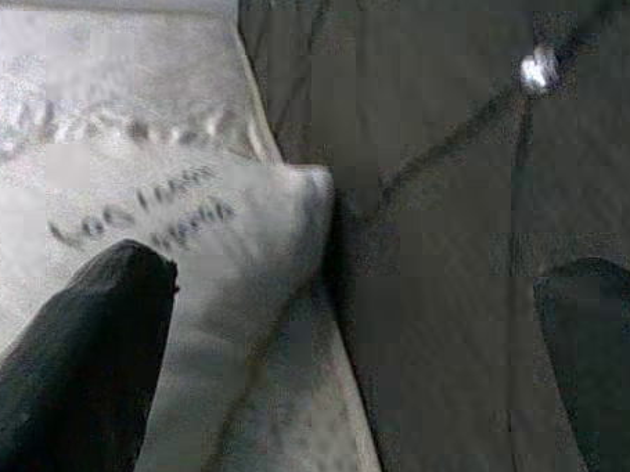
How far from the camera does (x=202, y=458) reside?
384mm

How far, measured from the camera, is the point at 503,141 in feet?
0.903

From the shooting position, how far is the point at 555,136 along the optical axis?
0.786ft

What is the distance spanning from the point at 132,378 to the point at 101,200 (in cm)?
36.3

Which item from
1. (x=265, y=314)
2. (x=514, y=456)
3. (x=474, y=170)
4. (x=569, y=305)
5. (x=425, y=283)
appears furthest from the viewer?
(x=265, y=314)

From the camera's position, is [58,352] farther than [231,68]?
No

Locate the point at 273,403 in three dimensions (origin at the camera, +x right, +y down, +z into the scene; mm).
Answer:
(-35, 143, 477)

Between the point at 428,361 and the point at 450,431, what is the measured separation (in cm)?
4.6

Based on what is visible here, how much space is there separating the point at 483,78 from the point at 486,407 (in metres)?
0.170

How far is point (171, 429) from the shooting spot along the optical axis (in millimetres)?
341

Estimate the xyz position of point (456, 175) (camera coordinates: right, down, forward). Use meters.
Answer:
(0.080, -0.034, 0.320)

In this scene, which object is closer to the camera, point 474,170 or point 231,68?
point 474,170

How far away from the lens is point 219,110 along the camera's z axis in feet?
2.907

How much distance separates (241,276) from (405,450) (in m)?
0.173

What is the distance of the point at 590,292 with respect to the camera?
85 mm

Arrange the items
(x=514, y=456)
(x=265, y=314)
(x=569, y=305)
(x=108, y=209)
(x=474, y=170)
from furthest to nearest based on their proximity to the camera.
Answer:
(x=265, y=314) → (x=108, y=209) → (x=474, y=170) → (x=514, y=456) → (x=569, y=305)

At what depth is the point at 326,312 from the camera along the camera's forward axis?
0.564 metres

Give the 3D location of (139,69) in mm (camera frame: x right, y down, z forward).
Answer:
(-297, -280, 960)

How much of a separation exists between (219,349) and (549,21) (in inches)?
11.05

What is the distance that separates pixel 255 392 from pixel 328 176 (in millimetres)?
210

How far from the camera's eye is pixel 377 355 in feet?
1.475

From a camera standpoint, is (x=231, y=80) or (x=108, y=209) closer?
(x=108, y=209)

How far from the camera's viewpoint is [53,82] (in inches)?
35.16
